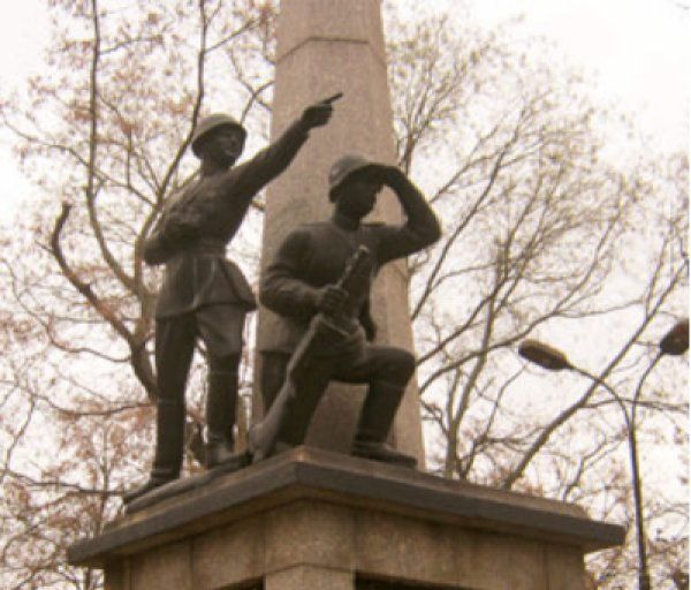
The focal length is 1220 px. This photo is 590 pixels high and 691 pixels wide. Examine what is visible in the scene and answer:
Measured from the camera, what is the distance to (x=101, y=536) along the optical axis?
603 centimetres

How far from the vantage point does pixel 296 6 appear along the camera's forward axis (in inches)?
314

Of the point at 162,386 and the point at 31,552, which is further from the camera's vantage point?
the point at 31,552

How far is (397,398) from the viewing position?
6.05 meters

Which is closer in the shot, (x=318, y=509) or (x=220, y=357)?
(x=318, y=509)

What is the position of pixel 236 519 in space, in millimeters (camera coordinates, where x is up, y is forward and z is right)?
(-1008, 5492, -490)

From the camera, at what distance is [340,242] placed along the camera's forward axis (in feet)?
20.3

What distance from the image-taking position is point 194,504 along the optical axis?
18.1ft

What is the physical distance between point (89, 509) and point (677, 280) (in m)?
10.7

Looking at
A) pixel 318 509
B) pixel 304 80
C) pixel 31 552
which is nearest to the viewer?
pixel 318 509

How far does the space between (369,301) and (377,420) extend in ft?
2.16

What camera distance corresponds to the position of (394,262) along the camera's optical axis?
724 cm

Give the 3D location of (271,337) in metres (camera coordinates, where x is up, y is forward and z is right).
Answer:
(-0.21, 6.20, -0.38)

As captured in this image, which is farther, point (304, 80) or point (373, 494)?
point (304, 80)

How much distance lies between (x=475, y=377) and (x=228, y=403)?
14.6 meters

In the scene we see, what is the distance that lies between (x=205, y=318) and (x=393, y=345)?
1.15 metres

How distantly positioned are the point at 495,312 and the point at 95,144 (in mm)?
7474

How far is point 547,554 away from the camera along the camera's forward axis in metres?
6.02

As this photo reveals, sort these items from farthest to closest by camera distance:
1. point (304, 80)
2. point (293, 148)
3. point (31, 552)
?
point (31, 552) > point (304, 80) > point (293, 148)

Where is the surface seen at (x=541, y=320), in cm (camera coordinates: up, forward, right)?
(-45, 2098, 338)

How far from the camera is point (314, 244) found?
6.12 meters

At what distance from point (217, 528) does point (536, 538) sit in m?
1.57

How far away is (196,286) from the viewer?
20.8 ft
